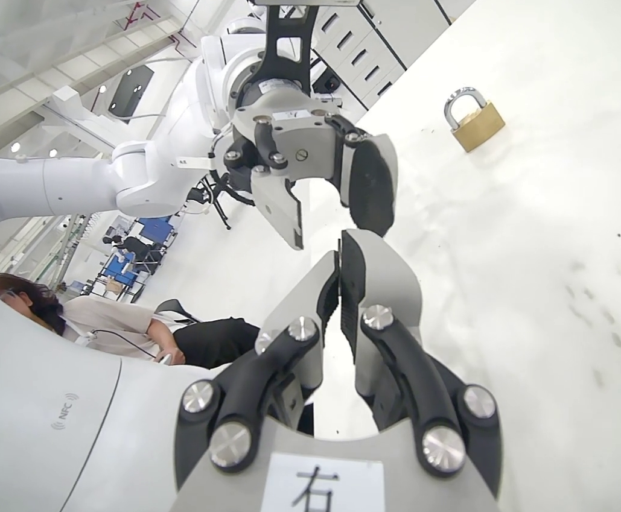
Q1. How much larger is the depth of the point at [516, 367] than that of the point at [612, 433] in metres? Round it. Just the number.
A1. 0.05

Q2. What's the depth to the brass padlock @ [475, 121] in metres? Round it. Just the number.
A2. 0.27

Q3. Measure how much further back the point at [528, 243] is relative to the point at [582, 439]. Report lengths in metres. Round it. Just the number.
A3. 0.07

